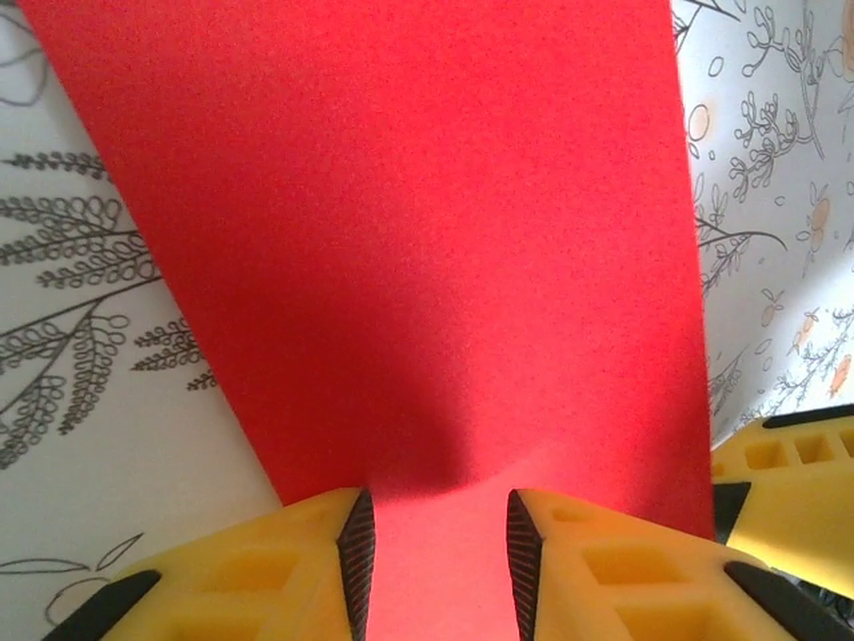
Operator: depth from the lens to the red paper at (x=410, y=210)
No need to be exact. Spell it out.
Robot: Eight centimetres
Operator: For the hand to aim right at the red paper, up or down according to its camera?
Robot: Up
